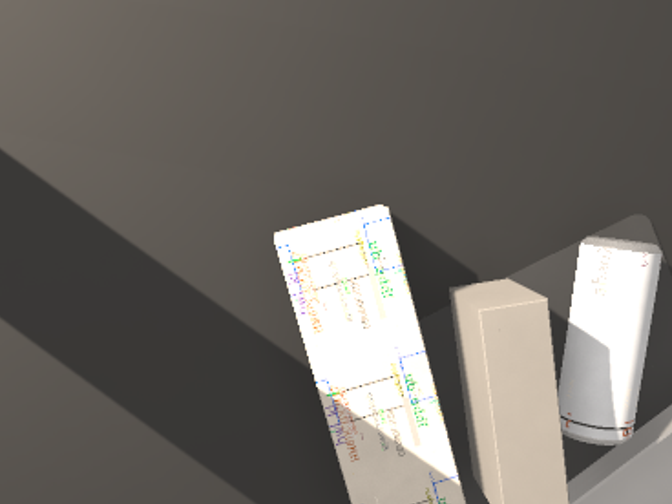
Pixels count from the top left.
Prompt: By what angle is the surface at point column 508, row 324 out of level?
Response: 0°

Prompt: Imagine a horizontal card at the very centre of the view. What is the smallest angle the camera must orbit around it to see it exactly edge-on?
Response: 84°

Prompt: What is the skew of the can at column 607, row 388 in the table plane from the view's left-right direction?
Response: 84°

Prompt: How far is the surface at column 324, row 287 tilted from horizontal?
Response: 0°

